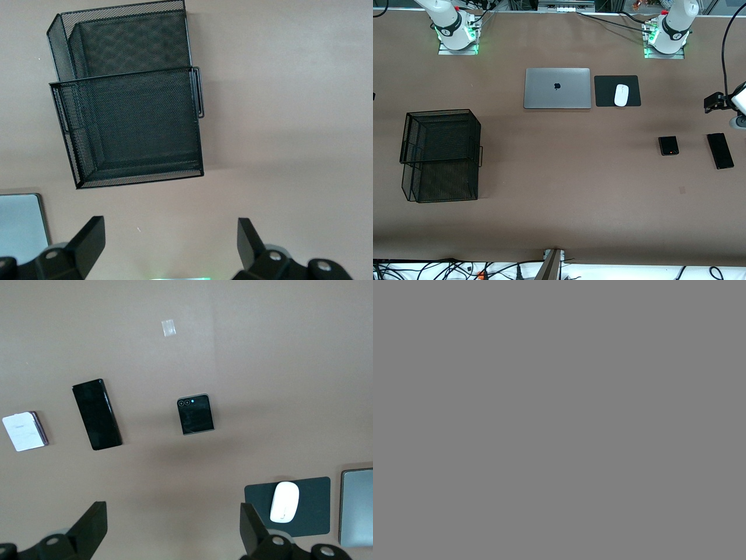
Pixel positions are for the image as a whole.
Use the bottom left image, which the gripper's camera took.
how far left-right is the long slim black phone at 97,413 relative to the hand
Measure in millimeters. 197 mm to the left
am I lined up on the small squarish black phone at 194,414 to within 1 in no
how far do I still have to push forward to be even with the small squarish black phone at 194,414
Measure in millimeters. roughly 345 mm
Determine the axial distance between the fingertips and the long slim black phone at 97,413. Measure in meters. roughly 0.351 m
